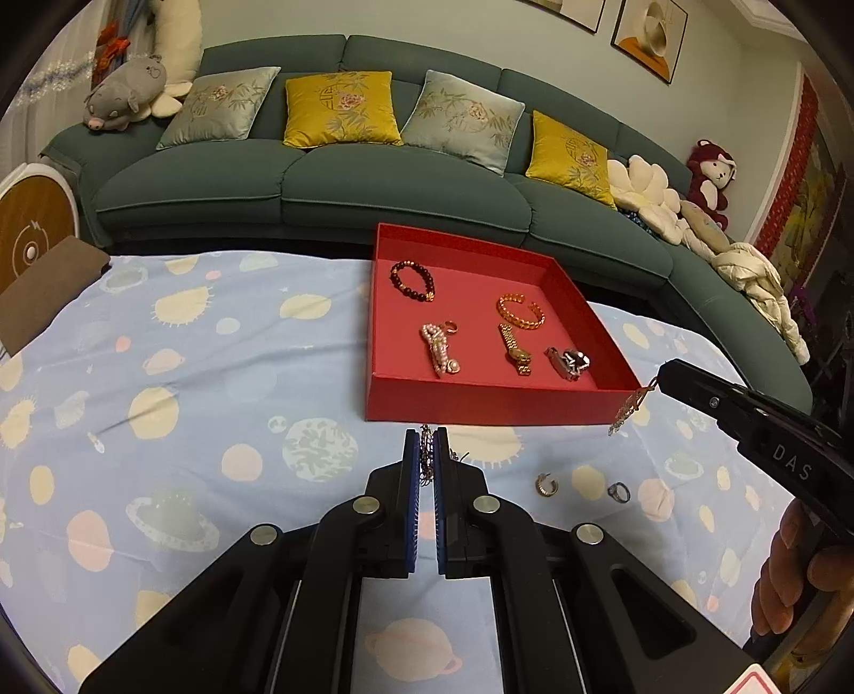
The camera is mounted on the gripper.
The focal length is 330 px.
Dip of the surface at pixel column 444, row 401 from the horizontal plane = 88°
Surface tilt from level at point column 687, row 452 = 0°
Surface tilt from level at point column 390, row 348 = 2°
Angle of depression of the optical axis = 42°
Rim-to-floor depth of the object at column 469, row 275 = 47 mm
